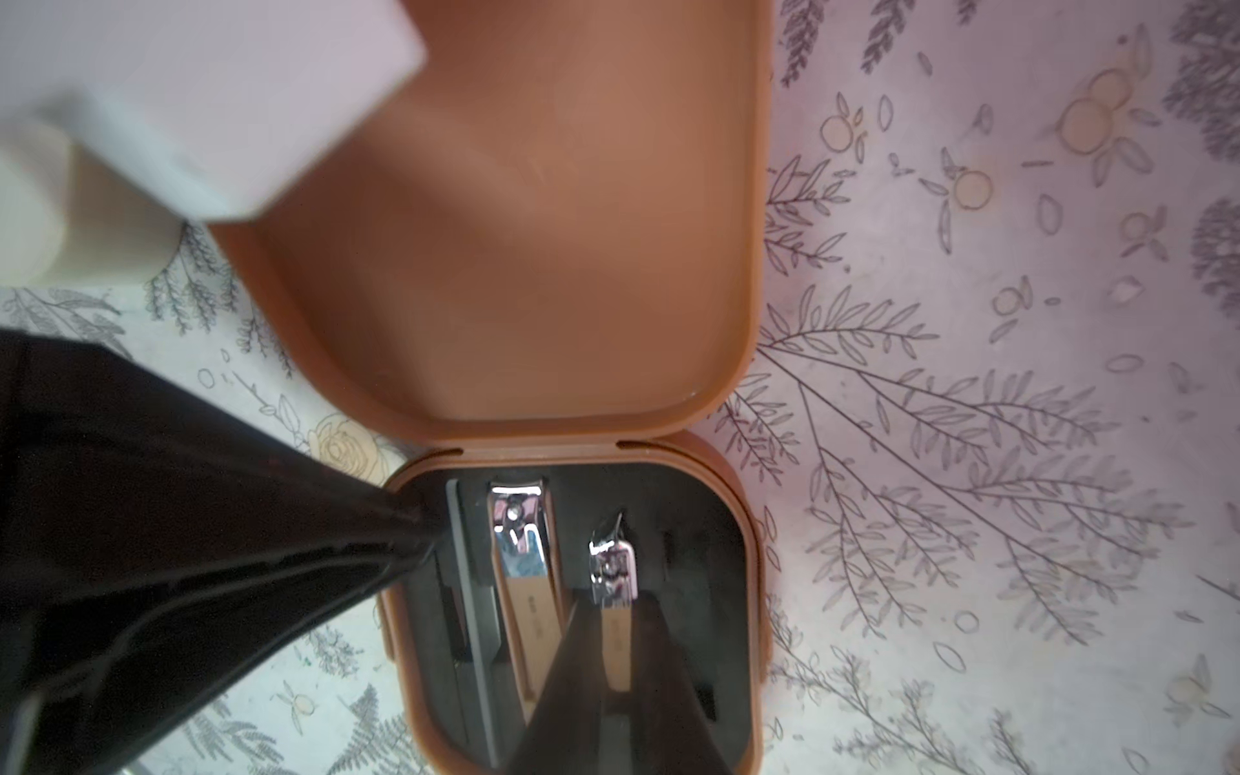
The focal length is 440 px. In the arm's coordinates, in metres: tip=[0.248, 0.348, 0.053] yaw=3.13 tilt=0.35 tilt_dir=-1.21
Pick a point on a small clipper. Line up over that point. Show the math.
Small clipper: pixel (613, 560)
Spot straight below the gripper: (627, 569)
Offset right in the picture ≈ -0.004 m
Offset up in the picture ≈ 0.002 m
Picture right, in the arm's axes = (cos(yaw), sin(yaw)) = (cos(3.13), sin(3.13)) = (-1.000, 0.012)
Picture up, in the arm's axes = (-sin(yaw), cos(yaw)) = (-0.012, -1.000)
Move = offset right * picture right + offset up * picture up = -0.004 * (-1.000, 0.012) + 0.002 * (-0.012, -1.000) = (0.004, -0.002) m
New position = tip + move = (0.248, 0.348) + (0.004, -0.002) = (0.252, 0.346) m
Distance to move = sqrt(0.004^2 + (-0.002)^2) = 0.004 m
Lined up before the move (within 0.02 m)? 0.004 < 0.02, so yes
